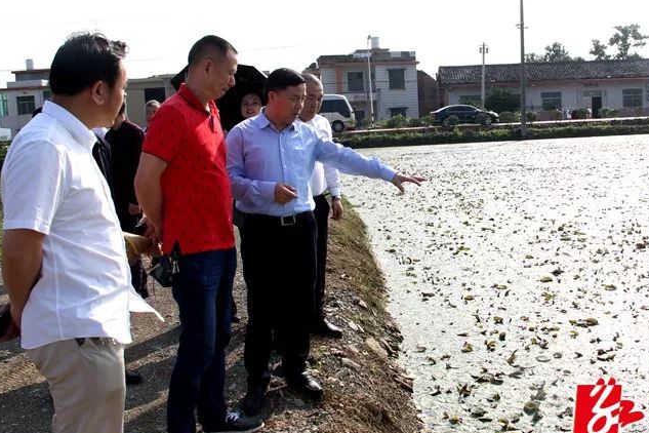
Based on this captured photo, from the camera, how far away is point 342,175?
80.1 ft

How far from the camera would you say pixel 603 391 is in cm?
480

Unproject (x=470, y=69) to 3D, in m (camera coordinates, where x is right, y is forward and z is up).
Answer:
(13.21, 62.66, 13.35)

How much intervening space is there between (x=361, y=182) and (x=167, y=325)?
15712 millimetres

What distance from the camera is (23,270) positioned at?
2.21 meters

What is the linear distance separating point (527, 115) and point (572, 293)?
41.7m

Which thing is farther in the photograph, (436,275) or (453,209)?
(453,209)

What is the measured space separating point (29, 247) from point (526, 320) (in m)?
5.18

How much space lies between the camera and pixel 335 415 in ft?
12.9

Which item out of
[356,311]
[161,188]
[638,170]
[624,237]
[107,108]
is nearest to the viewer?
[107,108]

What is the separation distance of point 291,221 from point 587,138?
119ft

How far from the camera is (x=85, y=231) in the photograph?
2.33 meters

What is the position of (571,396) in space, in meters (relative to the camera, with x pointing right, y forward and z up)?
(1.71, 4.77, -1.24)

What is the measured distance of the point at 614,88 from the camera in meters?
60.3

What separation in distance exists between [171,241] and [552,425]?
2728 mm

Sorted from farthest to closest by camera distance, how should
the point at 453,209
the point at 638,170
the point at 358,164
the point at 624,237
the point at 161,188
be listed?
1. the point at 638,170
2. the point at 453,209
3. the point at 624,237
4. the point at 358,164
5. the point at 161,188

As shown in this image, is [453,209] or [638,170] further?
[638,170]

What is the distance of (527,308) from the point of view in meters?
6.85

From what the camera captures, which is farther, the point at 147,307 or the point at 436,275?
the point at 436,275

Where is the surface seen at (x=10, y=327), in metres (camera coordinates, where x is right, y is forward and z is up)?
(-1.07, 2.39, -0.38)

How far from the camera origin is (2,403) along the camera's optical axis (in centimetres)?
442

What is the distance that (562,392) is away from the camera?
4845 mm

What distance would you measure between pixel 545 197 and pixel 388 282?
707 cm
